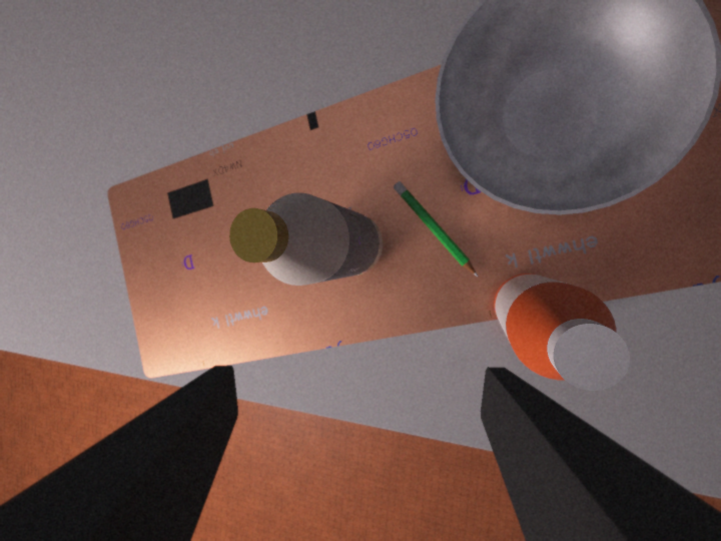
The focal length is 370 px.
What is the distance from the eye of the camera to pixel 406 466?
1.227 meters

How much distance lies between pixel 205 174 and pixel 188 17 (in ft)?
0.591

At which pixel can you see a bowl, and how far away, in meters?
[576, 97], 0.311 meters

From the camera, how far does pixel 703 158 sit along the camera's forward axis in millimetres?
292

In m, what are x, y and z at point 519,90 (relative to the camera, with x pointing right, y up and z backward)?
(0.140, 0.158, -0.323)

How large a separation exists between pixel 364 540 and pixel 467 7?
1515mm

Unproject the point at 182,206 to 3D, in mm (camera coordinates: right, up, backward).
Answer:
(-209, 75, -432)

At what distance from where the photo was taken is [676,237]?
0.981 feet

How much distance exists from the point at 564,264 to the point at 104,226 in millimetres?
527

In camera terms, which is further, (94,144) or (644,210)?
(94,144)

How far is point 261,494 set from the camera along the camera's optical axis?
1.387m

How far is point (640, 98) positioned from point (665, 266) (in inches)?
5.38

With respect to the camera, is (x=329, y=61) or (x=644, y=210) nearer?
(x=644, y=210)

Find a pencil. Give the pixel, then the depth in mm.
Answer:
(434, 226), 344 mm

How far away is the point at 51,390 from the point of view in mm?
1673

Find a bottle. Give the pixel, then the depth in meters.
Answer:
(570, 343), 0.165 meters

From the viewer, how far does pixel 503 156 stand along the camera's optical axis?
1.073 ft

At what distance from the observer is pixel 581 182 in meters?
0.301

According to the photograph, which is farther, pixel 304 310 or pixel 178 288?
pixel 178 288

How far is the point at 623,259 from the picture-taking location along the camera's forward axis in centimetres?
31.0
